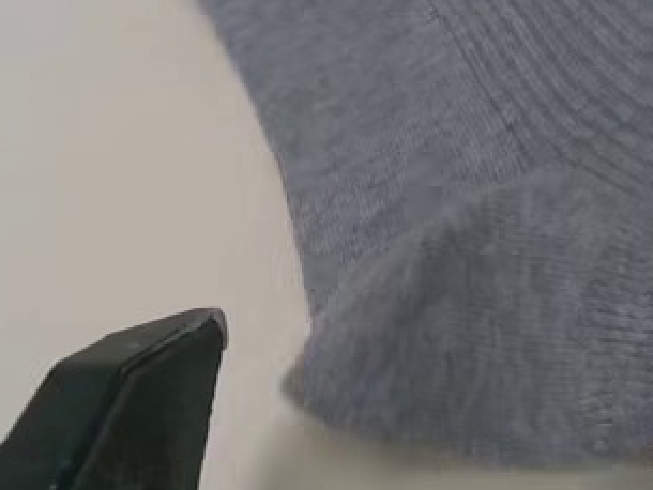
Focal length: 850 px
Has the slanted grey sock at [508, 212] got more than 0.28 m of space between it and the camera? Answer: No
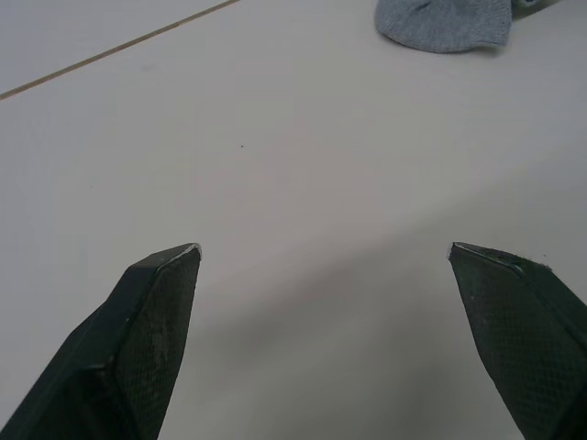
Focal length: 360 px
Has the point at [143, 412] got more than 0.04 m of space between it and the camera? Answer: Yes
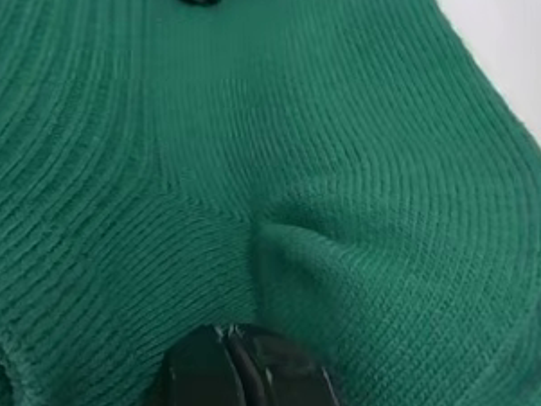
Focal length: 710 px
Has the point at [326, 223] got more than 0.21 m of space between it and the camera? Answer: No
